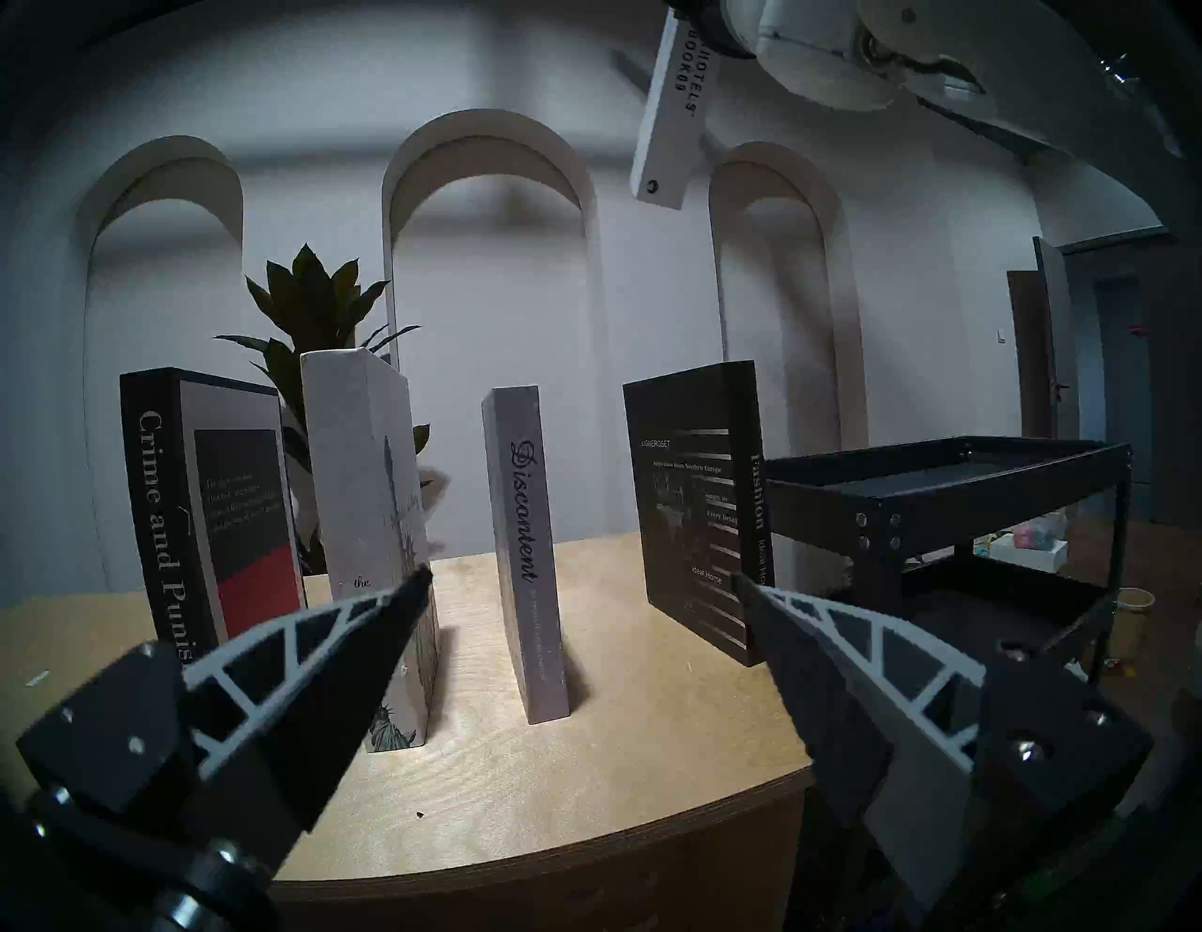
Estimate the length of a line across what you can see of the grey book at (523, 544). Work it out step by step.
Physical size ~ 23.8 cm
Endpoints: (508, 387), (541, 721)
Apparent size = sqrt((541 - 508)**2 + (721 - 387)**2) = 336 px
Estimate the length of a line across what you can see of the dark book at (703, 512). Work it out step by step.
Physical size ~ 24.8 cm
Endpoints: (688, 370), (719, 648)
Apparent size = sqrt((719 - 688)**2 + (648 - 370)**2) = 280 px
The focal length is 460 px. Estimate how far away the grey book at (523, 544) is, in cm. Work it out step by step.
Distance = focal length * physical size / apparent size = 460 * 23.8 / 336 = 32.6 cm
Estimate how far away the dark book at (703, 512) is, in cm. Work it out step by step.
Distance = focal length * physical size / apparent size = 460 * 24.8 / 280 = 40.7 cm
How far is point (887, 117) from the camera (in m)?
2.11
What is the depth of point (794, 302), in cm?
218.5
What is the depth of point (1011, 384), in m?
2.74
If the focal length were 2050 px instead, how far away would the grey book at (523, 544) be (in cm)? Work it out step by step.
Distance = focal length * physical size / apparent size = 2050 * 23.8 / 336 = 145.2 cm
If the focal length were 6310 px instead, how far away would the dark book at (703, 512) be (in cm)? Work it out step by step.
Distance = focal length * physical size / apparent size = 6310 * 24.8 / 280 = 558.9 cm
